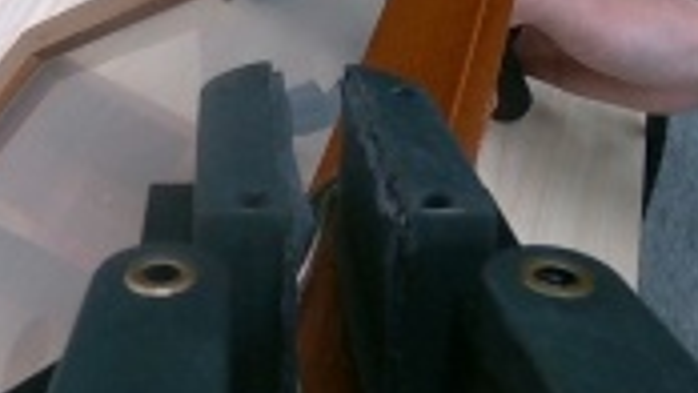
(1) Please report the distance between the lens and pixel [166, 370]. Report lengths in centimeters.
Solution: It's about 6.3cm away.
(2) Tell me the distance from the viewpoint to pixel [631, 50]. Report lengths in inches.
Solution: The camera is 14.3in from pixel [631, 50].
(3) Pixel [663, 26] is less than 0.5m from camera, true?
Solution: Yep
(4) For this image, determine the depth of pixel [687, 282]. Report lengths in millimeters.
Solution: Somewhere near 1475mm.
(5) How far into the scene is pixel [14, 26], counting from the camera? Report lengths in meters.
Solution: 0.358m.
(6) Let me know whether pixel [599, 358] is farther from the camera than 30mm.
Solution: Yep
